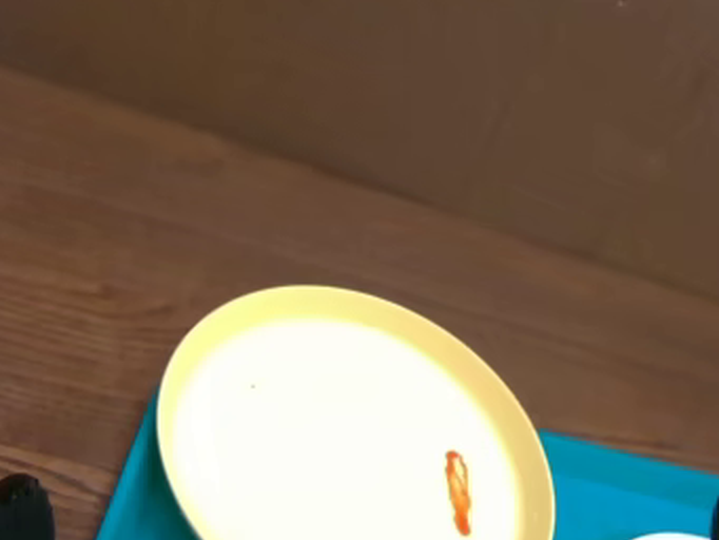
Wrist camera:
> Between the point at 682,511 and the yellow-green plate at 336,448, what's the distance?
8.3 inches
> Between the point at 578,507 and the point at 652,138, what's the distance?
14.4 inches
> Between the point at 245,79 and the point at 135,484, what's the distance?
15.5 inches
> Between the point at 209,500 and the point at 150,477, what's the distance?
1.1 inches
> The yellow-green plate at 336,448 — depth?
12.6 inches
